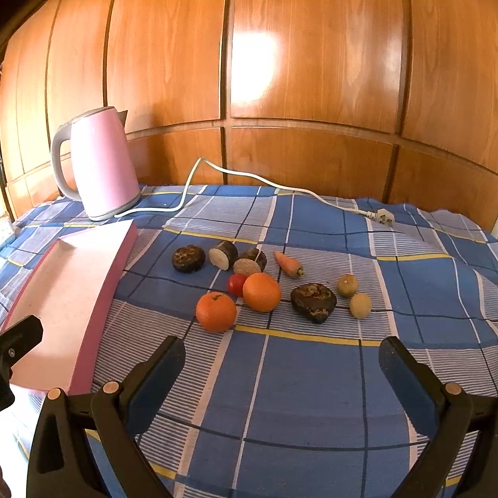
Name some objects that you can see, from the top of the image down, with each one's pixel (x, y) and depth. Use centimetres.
1. pink electric kettle: [105, 176]; 35.1 cm
2. white power cord: [384, 216]; 39.5 cm
3. cut brown root vegetable: [223, 256]; 28.2 cm
4. dark brown mushroom: [190, 258]; 27.6 cm
5. cut brown root vegetable: [252, 261]; 26.2 cm
6. cut brown root vegetable: [291, 267]; 28.5 cm
7. red cherry tomato: [236, 282]; 25.4 cm
8. small yellow-green fruit: [347, 285]; 25.9 cm
9. orange fruit: [262, 293]; 22.9 cm
10. dark brown mushroom: [315, 302]; 22.9 cm
11. small yellow-green fruit: [360, 304]; 23.7 cm
12. orange fruit: [215, 312]; 20.4 cm

